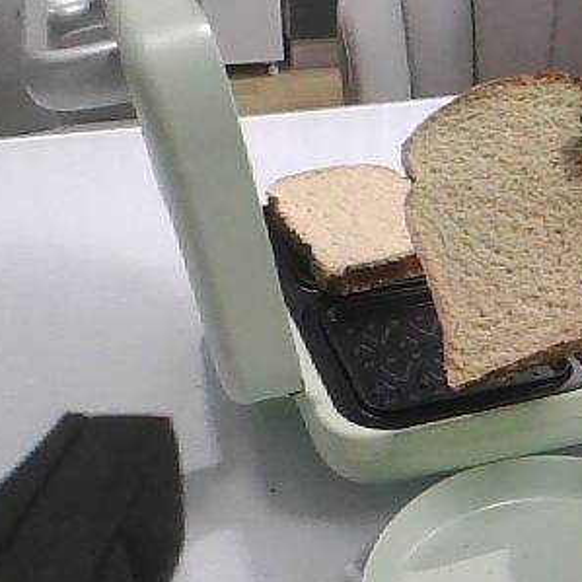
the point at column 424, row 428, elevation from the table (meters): 0.059
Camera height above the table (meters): 0.332
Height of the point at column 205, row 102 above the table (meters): 0.221
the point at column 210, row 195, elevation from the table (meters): 0.188
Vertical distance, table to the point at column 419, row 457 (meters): 0.042
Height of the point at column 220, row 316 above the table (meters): 0.136
